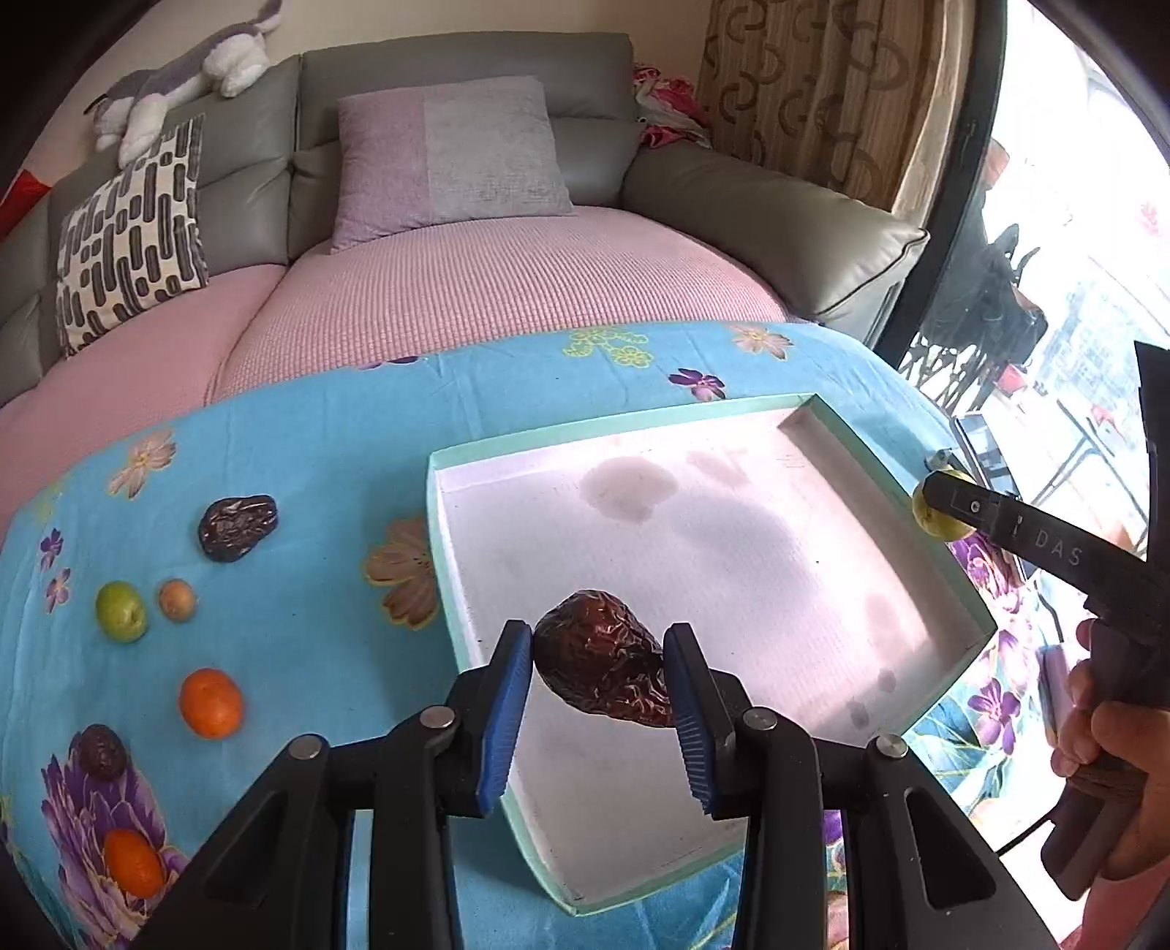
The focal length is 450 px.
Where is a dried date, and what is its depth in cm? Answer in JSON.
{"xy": [604, 669], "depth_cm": 10.4}
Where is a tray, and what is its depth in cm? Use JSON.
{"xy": [973, 614], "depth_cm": 21.1}
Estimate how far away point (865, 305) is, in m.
0.552
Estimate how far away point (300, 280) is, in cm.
46.8
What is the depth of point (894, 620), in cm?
22.6
